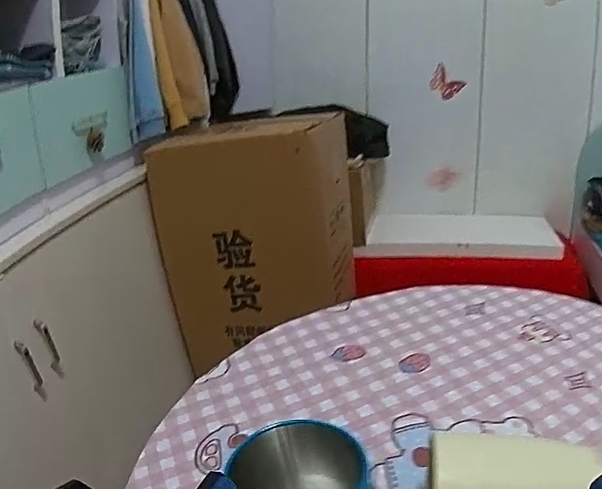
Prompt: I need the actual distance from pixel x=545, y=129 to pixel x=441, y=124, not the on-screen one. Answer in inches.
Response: 14.9 in

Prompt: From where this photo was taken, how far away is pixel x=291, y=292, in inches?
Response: 47.4 in

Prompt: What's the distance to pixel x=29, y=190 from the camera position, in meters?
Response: 0.940 m

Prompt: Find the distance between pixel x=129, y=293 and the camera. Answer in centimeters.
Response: 114.2 cm

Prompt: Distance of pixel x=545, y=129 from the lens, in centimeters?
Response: 155.2 cm

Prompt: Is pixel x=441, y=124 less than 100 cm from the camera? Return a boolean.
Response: false

